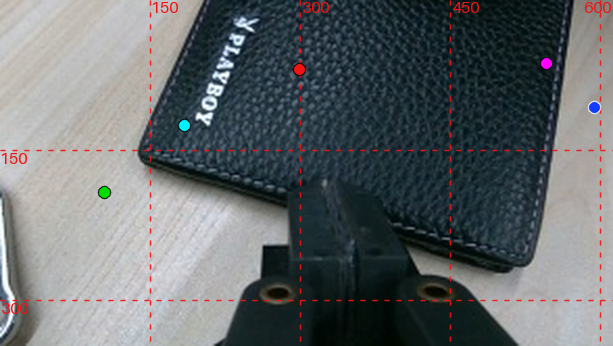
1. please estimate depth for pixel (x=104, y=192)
11.5cm
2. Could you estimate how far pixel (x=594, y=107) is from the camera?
13.1cm
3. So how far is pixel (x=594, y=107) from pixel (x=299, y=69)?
8.5cm
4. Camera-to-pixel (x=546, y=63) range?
12.4cm
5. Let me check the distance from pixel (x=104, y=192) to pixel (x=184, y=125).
2.7cm
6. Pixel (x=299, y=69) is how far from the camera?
12.1cm
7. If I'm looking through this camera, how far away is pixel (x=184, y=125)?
11.4cm
